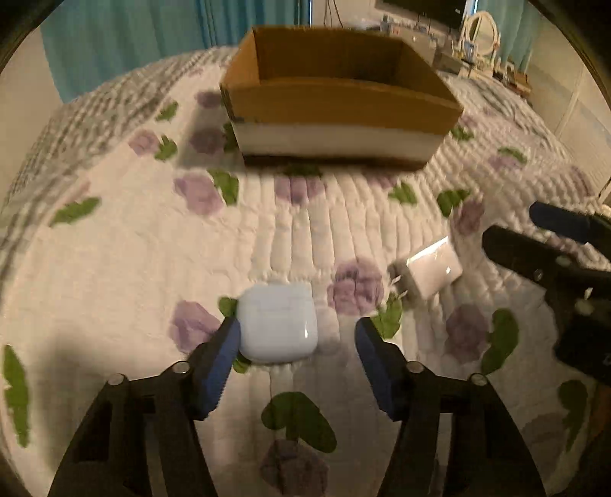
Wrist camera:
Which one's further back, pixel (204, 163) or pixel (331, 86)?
pixel (204, 163)
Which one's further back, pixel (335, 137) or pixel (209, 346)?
pixel (335, 137)
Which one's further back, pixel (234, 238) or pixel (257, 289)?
pixel (234, 238)
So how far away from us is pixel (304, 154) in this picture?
approximately 8.5 inches
